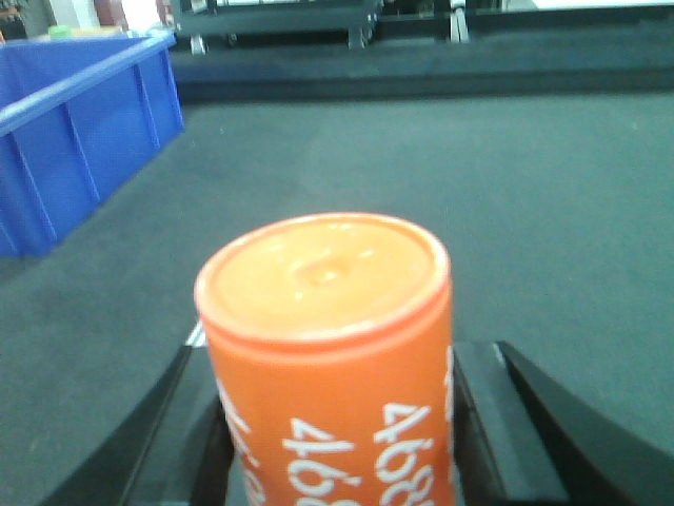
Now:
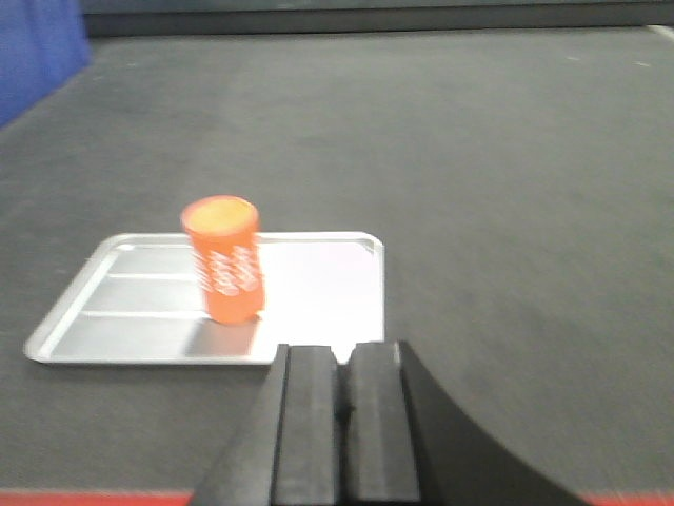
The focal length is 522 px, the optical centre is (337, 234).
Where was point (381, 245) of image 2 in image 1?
hidden
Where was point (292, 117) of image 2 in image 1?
[362, 184]
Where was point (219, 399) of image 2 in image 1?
hidden
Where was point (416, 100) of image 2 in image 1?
[477, 169]
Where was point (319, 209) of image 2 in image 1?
hidden
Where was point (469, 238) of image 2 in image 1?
[525, 311]
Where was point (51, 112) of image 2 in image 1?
[155, 177]
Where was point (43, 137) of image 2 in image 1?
[150, 201]
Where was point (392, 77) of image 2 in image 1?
[454, 144]
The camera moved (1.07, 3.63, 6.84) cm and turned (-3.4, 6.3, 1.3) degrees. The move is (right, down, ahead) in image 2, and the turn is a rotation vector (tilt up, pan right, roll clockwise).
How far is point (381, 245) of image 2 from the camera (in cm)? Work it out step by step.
Same point in image 1: hidden, so can't triangulate
Estimated depth ≈ 44.9 cm
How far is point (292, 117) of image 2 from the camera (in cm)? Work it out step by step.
Same point in image 1: (362, 184)
Lens distortion: small
Without the rotation = (362, 184) rotated by (3.4, -6.3, -1.3) degrees = (303, 153)
Disparity in y = 153 - 117 = 36 px
Pixels from centre = 153 - 234 = -81 px
Depth = (focal length × move down - pixels from centre × move ahead) / disparity = (522 × 3.63 - (-81) × 6.84) / 36 = (1894.86 - (-554.04)) / 36 = 2448.9 / 36 = 68.0 cm
